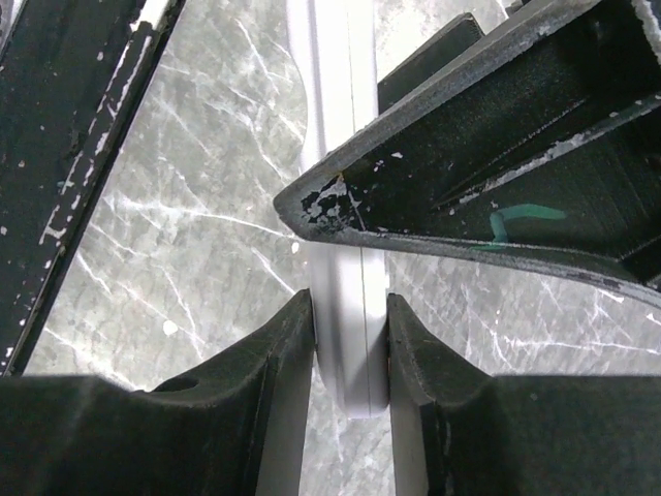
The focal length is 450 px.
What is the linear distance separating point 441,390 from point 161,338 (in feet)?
0.970

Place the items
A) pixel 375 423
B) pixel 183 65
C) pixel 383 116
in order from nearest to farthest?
pixel 383 116 < pixel 183 65 < pixel 375 423

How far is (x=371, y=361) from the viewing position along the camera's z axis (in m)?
0.124

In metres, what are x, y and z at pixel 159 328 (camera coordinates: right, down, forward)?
(-0.120, 0.057, 0.328)

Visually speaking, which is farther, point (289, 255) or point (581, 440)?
point (289, 255)

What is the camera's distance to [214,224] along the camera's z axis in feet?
1.057

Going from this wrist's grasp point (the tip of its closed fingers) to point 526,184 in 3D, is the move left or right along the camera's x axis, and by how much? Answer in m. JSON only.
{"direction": "right", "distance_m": 0.036}

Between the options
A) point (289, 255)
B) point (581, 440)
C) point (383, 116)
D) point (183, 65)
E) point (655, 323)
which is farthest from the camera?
point (655, 323)

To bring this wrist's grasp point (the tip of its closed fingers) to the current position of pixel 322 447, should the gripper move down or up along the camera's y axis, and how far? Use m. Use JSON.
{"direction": "down", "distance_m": 0.162}

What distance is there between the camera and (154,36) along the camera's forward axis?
0.920 ft

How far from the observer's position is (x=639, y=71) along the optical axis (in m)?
0.075

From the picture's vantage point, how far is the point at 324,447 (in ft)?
1.334

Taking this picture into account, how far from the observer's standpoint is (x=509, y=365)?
0.467 meters

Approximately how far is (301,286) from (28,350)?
0.599 feet

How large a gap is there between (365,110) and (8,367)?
30.7cm

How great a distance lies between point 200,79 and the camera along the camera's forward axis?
0.296 meters

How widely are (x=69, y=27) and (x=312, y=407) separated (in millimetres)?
320

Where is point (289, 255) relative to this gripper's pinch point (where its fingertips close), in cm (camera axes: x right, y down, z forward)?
(-3.7, -1.2, 19.8)

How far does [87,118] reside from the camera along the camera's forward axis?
0.280 meters

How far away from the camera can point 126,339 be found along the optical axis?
32.2 centimetres

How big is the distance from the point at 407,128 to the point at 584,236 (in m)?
0.048

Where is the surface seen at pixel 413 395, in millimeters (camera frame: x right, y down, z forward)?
(13, 23, 69)

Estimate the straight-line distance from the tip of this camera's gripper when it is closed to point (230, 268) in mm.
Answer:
201

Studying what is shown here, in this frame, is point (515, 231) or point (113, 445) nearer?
point (113, 445)

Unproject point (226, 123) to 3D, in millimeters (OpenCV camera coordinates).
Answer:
(-69, -84, 308)

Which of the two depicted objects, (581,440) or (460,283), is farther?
(460,283)

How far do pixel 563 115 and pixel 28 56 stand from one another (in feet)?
0.946
